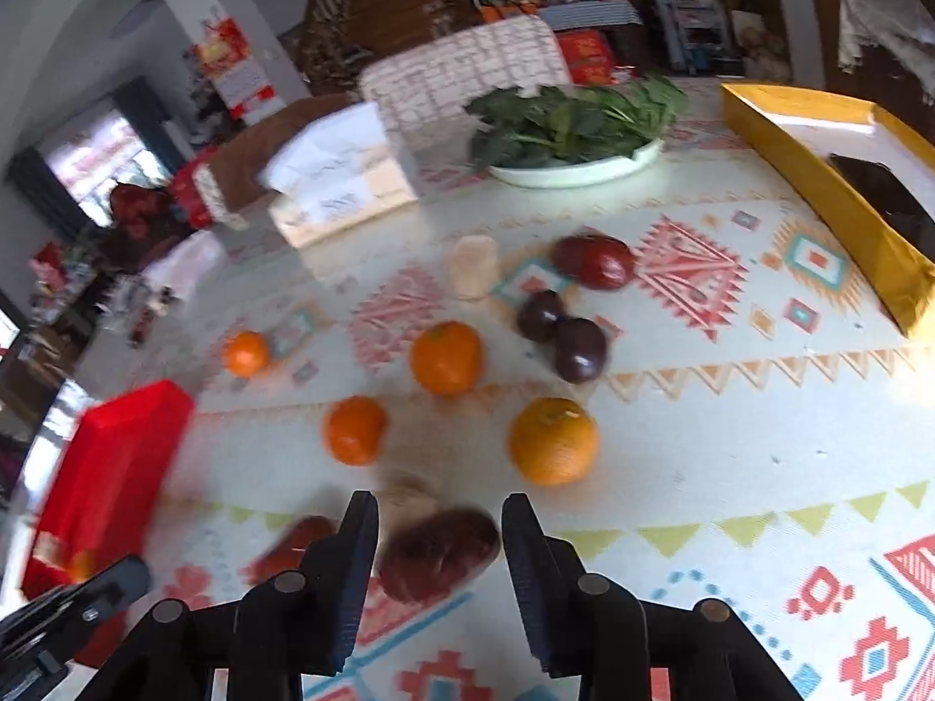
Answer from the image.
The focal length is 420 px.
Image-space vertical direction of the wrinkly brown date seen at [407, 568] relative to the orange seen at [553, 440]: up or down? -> down
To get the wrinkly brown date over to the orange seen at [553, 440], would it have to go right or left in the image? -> right
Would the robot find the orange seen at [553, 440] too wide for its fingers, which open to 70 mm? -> no
